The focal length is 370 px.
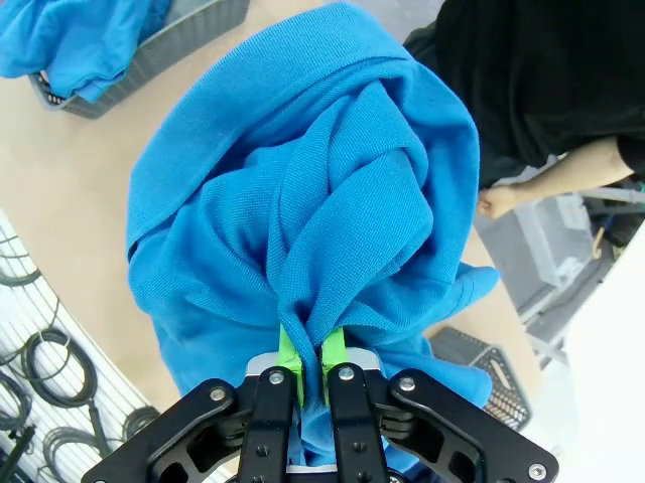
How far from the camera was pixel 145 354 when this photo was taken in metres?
0.495

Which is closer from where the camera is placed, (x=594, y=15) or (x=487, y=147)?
(x=594, y=15)

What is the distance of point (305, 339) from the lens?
0.119m

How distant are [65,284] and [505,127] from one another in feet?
2.358

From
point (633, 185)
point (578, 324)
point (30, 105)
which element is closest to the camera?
point (30, 105)

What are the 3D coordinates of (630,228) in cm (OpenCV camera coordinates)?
(176.0, -12.5, 156.5)

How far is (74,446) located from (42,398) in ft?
0.469

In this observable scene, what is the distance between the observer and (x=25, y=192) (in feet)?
1.374

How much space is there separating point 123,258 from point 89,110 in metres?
0.212

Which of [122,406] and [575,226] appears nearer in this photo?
[122,406]

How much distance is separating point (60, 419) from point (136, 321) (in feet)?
1.376

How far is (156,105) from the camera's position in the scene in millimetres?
452

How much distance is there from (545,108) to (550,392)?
5.872 feet

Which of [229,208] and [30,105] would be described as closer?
[229,208]

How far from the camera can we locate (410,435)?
0.099 metres

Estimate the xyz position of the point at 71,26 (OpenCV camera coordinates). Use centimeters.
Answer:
(-28.4, -25.4, 28.6)

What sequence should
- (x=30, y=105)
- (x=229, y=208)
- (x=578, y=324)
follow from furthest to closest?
(x=578, y=324)
(x=30, y=105)
(x=229, y=208)

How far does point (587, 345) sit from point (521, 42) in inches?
28.27

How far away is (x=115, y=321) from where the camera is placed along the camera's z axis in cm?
47.9

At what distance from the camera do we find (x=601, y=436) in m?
0.821

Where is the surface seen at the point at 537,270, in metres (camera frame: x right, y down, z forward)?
(1.157, 0.104, 1.744)

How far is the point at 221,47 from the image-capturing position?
459 millimetres

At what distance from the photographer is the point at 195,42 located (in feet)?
1.379
